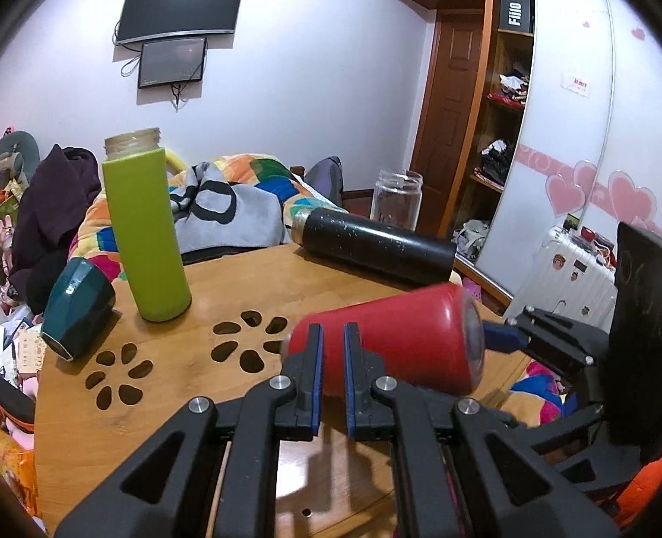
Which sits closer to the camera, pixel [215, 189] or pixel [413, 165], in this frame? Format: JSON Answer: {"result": "pixel [215, 189]"}
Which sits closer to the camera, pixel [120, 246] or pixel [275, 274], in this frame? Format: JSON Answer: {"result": "pixel [120, 246]"}
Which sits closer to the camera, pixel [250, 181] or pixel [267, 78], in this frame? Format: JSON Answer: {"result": "pixel [250, 181]"}
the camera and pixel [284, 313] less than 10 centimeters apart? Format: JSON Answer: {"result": false}
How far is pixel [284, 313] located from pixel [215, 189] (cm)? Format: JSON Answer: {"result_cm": 41.7}
